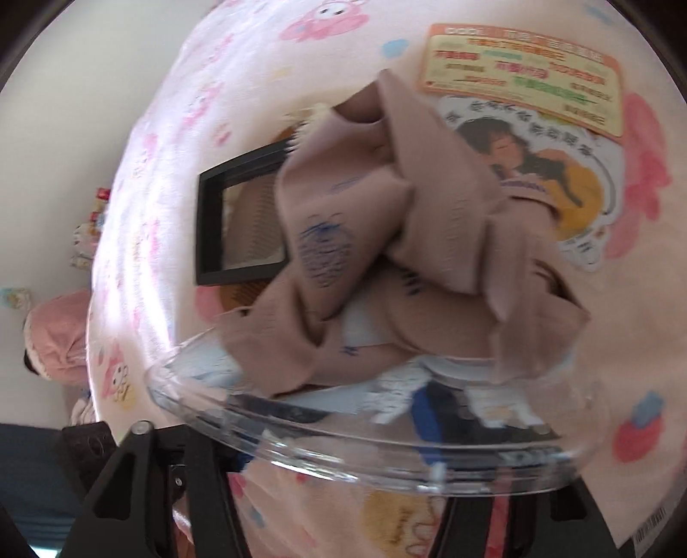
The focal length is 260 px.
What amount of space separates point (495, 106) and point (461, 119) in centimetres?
1.7

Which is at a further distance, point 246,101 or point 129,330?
point 129,330

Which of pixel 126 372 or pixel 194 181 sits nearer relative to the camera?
pixel 194 181

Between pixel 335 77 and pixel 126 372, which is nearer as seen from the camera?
pixel 335 77

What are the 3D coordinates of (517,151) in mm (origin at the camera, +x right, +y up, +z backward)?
(63, 50, -68)

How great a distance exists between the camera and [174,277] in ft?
0.488

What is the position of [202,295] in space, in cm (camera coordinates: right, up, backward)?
(-7.7, -0.1, -13.3)

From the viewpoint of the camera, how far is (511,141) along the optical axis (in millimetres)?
69

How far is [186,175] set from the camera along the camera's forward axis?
0.154m

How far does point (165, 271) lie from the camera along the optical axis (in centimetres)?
15.6

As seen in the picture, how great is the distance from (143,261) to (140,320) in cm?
5.1

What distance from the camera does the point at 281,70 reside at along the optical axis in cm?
12.0

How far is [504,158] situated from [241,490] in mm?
217

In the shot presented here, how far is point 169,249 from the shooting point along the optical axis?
0.508 feet

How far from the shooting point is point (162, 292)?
0.516 ft

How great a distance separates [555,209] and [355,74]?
4.19 inches

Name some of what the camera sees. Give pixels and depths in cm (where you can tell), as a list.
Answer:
- barcode (644,528)
- cartoon girl (528,107): 6.2 cm
- black square box (241,223)

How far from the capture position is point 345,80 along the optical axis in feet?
0.323
